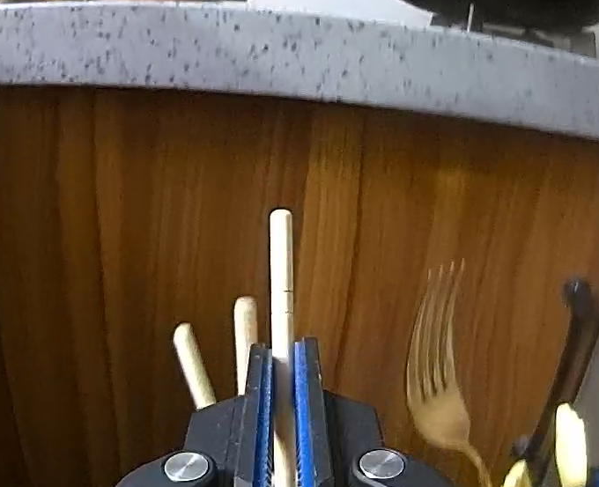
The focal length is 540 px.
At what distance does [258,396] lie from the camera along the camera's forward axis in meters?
0.099

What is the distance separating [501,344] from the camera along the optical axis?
341mm

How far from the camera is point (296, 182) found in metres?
0.302

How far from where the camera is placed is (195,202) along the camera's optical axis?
0.304m

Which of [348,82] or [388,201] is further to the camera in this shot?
[388,201]

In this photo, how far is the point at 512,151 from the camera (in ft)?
0.981

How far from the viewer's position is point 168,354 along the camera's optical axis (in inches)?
13.21

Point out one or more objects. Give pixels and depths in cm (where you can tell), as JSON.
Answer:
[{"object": "pale wooden chopstick", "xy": [280, 280]}, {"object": "speckled grey countertop", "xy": [252, 60], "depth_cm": 25.3}]

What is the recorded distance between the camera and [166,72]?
253 mm

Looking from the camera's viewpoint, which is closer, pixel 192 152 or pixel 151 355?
pixel 192 152

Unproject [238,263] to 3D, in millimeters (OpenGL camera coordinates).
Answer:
(-36, -12, -316)

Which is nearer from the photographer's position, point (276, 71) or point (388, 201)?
point (276, 71)

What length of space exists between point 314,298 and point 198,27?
169 millimetres

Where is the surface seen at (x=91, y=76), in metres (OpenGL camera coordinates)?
(-0.105, 0.084, -0.251)

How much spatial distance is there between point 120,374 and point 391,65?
255mm

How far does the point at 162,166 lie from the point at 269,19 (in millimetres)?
103

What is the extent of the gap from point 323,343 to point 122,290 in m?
0.129

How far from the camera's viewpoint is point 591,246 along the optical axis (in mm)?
321
